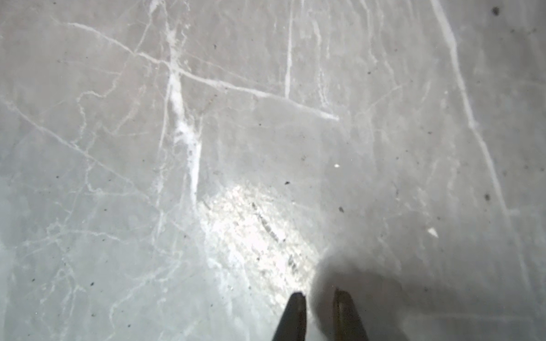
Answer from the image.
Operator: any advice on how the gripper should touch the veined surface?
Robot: Lightly, so it doesn't get scratched.
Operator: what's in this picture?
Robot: A grey marbled surface with white veins, dark specks and a bright glare patch, with two dark gripper tips at the bottom edge.
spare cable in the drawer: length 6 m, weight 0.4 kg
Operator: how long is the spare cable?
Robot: The spare cable is 6 m long.
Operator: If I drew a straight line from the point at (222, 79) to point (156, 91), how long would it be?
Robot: roughly 31 millimeters
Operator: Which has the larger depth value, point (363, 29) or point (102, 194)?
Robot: point (102, 194)
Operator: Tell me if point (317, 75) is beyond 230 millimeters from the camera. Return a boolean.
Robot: false
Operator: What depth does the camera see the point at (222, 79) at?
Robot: roughly 123 millimeters
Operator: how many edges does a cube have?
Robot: 12 edges
